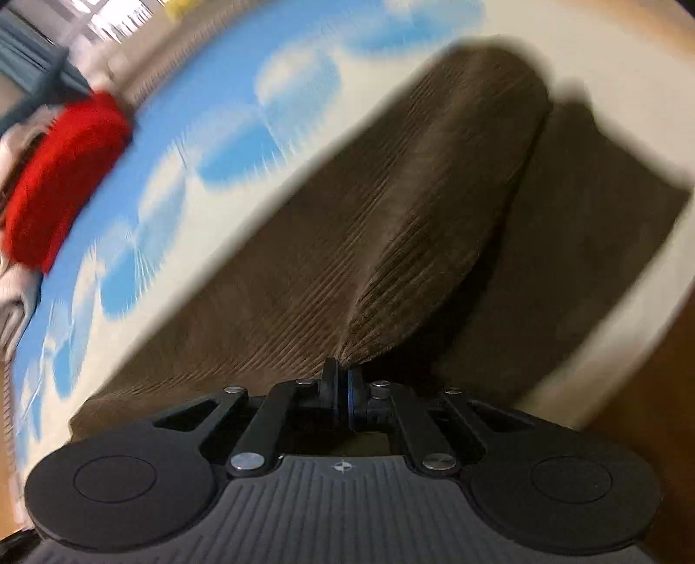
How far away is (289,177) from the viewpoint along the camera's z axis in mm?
354

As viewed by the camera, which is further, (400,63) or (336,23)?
(336,23)

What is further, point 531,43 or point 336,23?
point 336,23

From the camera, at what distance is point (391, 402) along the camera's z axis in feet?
0.29

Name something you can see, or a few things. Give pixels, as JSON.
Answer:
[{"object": "pants", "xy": [586, 226]}, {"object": "red folded knit", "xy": [60, 182]}]

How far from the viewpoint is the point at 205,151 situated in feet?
1.55

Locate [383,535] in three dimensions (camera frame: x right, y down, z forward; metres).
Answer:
(0.006, 0.037, 0.039)

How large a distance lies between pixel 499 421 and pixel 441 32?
48.9 cm

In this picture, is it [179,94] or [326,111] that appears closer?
[326,111]

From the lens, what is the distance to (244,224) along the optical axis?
359 millimetres

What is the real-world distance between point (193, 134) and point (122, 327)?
375 mm

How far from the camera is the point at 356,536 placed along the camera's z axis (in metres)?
0.04

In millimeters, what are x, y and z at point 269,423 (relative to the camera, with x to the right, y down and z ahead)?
(-18, 32, 71)

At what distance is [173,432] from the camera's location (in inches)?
2.44

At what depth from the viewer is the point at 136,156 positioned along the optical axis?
659 mm

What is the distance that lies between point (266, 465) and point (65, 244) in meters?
1.13

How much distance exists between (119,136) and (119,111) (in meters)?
0.20

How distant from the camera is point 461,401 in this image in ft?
0.27
